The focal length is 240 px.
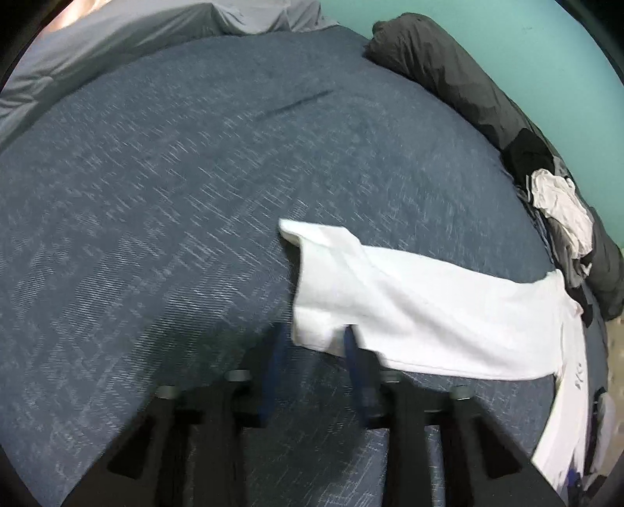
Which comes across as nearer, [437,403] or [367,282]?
[437,403]

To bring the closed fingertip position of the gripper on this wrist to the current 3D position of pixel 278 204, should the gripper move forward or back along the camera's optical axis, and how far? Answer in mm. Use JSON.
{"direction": "forward", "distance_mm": 24}

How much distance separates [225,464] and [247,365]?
43 millimetres

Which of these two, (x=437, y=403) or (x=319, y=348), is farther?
(x=319, y=348)

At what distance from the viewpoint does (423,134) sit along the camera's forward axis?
32.1 centimetres

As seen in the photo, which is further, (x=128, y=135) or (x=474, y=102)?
(x=474, y=102)

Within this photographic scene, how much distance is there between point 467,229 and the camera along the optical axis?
9.22 inches

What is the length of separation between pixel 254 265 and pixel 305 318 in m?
0.040

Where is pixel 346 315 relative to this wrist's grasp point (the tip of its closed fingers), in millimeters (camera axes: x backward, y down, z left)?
(-3, -7, -19)

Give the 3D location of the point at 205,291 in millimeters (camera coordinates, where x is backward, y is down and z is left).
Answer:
(-116, 13, 56)

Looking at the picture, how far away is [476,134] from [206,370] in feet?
2.479

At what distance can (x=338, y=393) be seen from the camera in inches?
4.71

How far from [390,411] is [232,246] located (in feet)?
0.369

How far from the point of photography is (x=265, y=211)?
0.148 metres

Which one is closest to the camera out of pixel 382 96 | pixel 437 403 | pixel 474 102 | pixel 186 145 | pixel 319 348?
pixel 437 403

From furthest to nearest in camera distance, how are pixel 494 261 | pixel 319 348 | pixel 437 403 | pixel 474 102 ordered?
pixel 474 102 → pixel 494 261 → pixel 319 348 → pixel 437 403

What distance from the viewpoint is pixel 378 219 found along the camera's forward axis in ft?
0.600

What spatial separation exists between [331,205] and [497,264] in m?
0.226

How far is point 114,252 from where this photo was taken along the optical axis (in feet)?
0.338

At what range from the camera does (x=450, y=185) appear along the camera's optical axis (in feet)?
0.880

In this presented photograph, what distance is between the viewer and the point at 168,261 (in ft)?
0.373

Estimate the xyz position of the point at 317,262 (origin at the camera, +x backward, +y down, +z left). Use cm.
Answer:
(-13.5, -0.2, -0.2)

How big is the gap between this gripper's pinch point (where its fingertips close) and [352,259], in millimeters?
47

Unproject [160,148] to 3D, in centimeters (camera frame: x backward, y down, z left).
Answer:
(-14.1, -9.1, 11.7)

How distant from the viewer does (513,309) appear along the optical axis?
0.615 ft

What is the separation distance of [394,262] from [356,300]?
4.9cm

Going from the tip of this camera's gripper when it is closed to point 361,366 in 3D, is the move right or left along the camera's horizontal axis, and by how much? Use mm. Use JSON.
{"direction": "right", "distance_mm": 19}
